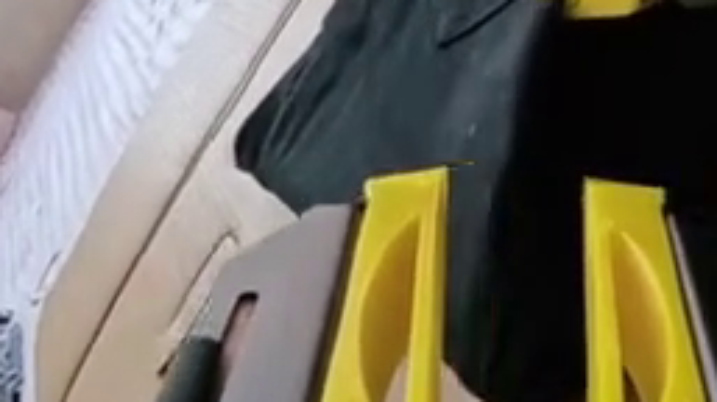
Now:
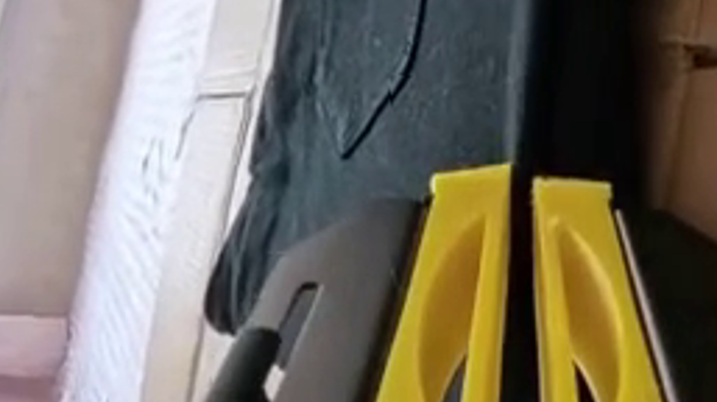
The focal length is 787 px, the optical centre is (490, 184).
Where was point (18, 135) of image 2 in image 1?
out of view
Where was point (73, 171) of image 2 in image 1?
out of view
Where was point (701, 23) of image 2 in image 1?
out of view
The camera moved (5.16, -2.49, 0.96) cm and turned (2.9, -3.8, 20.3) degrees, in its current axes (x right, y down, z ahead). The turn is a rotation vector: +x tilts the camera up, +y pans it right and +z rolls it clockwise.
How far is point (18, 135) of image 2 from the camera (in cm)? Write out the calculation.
Match in image 1: out of view, so can't triangulate
Estimated depth ~ 226.2 cm
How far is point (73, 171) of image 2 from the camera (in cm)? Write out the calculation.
Match in image 1: out of view, so can't triangulate
Estimated depth ~ 234.1 cm
